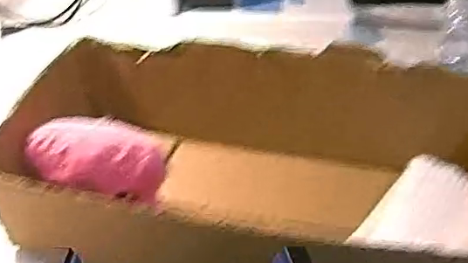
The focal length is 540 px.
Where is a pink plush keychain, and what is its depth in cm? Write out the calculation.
Pixel: (108, 156)
Opposite edges: (26, 139), (165, 169)
Size in the image = √((165 - 26)² + (169 - 139)²) = 142 px
True size ≈ 7.4 cm
Distance = focal length · true size / size in the image = 540 · 7.4 / 142 = 28.1 cm
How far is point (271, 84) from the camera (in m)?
0.30
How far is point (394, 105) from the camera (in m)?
0.28
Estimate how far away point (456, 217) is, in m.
0.24
